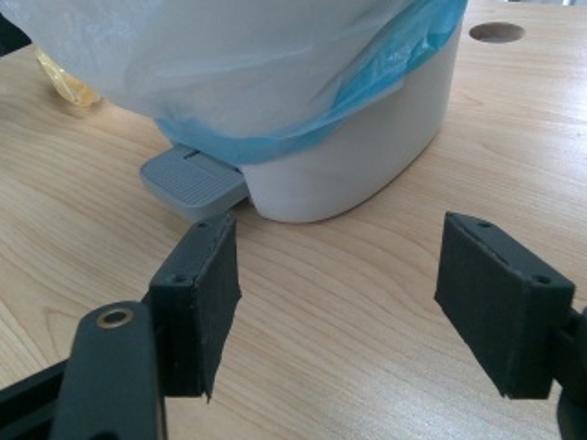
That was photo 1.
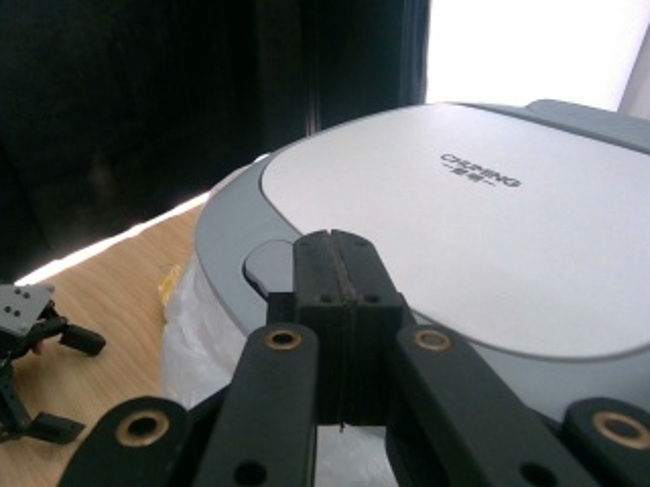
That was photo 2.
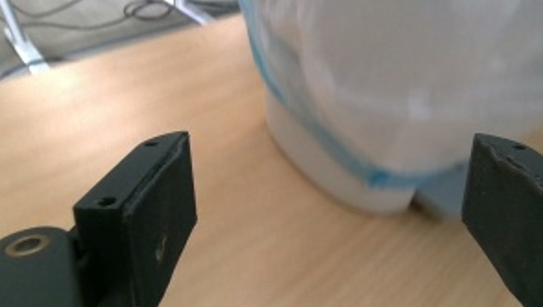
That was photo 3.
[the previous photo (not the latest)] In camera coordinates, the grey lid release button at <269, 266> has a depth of 15.2cm.
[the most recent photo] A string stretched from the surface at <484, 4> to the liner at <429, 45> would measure 2.8cm.
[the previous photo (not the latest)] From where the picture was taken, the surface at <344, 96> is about 175.1cm away.
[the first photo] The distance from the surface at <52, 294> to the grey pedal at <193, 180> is 10.0cm.
